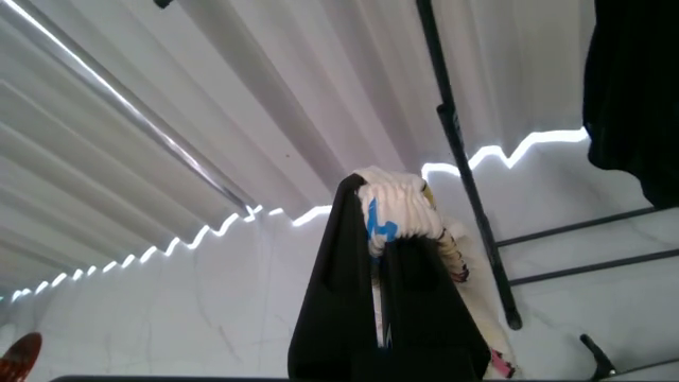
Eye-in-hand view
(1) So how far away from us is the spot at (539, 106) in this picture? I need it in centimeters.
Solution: Close to 117.8 cm.
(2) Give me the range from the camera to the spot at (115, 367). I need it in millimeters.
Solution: 1546 mm.
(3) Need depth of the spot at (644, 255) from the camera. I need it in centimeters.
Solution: Depth: 94.1 cm.
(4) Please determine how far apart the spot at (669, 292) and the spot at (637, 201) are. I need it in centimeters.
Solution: Close to 27.6 cm.
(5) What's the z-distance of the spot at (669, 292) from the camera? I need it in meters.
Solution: About 0.878 m.
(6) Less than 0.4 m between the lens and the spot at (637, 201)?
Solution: No
